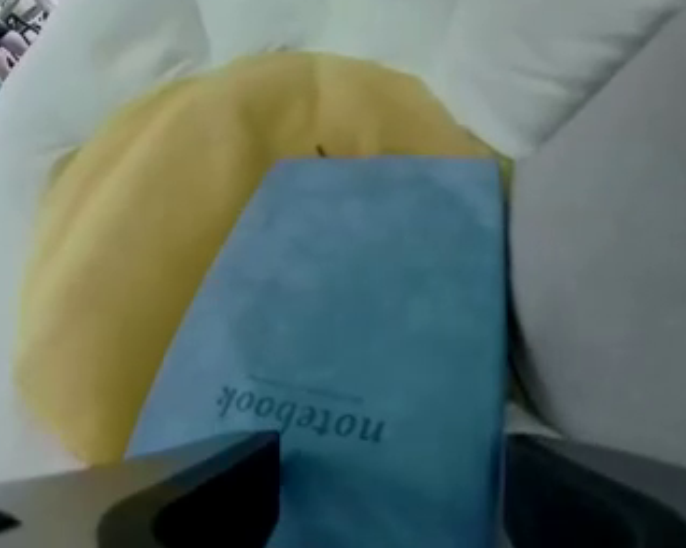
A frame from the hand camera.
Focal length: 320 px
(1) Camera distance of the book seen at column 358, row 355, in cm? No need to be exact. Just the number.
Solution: 11
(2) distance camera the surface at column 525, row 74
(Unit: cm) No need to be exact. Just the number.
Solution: 13
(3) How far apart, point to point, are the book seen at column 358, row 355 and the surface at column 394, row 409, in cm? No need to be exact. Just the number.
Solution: 2
